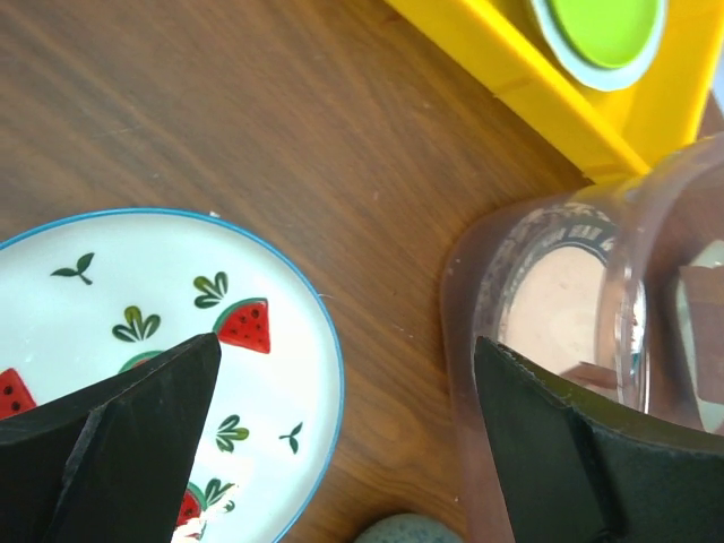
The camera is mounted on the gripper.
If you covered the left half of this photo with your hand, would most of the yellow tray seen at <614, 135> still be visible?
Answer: yes
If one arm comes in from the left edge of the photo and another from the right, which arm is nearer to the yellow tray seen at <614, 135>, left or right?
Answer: right
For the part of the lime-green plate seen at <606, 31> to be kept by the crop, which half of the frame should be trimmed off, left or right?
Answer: left
